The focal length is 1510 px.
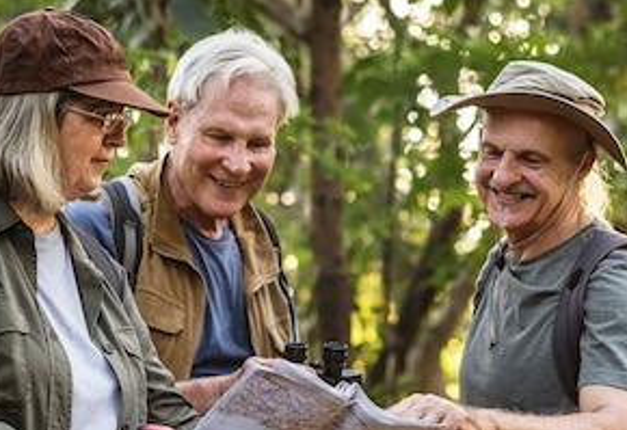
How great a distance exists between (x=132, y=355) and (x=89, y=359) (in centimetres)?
14

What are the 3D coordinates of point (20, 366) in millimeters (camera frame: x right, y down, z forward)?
(-479, 249, 2526)

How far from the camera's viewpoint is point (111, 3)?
5357 millimetres

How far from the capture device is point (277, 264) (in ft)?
11.6

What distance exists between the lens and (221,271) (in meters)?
3.43

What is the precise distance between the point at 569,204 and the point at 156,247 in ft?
3.09

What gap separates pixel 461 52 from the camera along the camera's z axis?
16.8ft

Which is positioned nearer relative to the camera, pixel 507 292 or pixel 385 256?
pixel 507 292

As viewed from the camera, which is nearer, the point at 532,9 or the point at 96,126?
the point at 96,126

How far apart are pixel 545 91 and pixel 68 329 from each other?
3.22 ft

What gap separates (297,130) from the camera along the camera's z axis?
191 inches

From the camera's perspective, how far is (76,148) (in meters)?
2.68

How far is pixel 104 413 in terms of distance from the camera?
2699 mm

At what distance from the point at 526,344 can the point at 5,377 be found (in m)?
0.94

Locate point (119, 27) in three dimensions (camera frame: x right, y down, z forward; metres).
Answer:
(-0.67, -0.65, 5.36)

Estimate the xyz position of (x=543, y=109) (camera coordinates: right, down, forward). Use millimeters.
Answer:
(436, -202, 2850)

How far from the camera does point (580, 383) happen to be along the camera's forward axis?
261cm

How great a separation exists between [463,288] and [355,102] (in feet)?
3.18

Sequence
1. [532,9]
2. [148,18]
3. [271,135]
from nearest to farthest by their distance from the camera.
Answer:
[271,135], [148,18], [532,9]

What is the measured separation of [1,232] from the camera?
2.61 meters

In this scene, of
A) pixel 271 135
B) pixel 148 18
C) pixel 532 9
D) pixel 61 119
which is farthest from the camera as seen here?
pixel 532 9

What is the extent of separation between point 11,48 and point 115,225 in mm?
721

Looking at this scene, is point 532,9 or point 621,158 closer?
point 621,158
